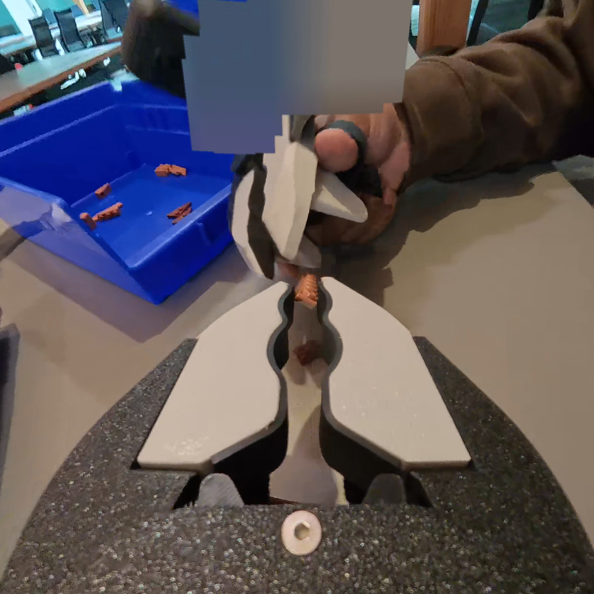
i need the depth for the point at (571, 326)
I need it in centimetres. 19.1 cm
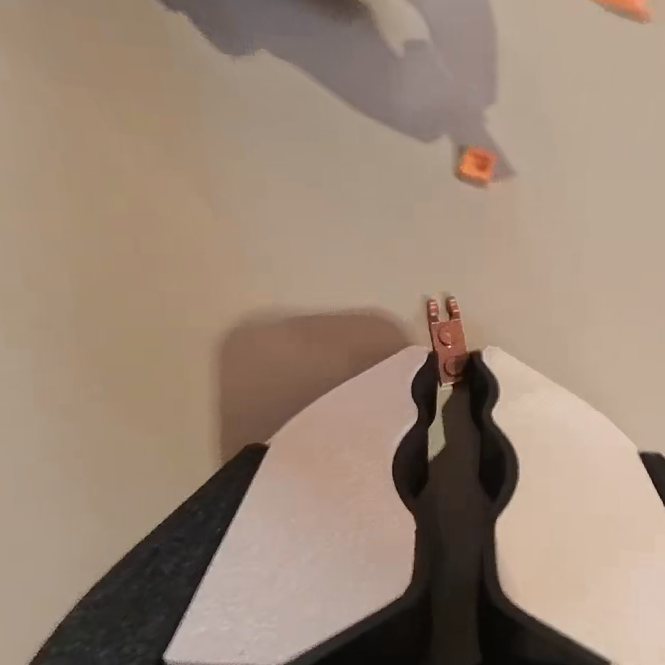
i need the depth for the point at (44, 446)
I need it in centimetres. 15.6 cm
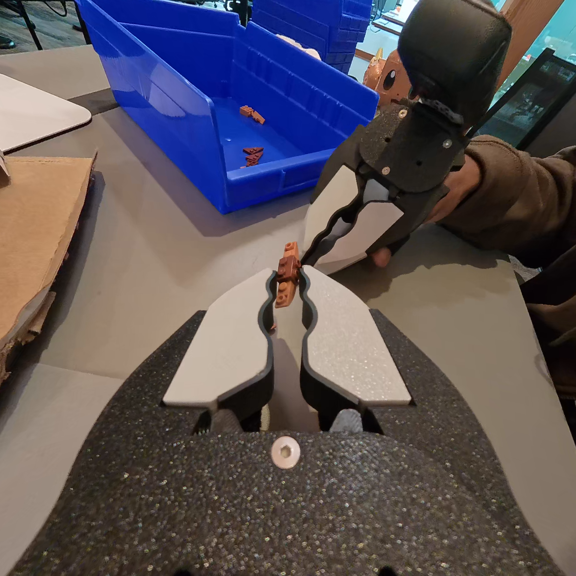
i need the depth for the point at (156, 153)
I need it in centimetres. 28.8 cm
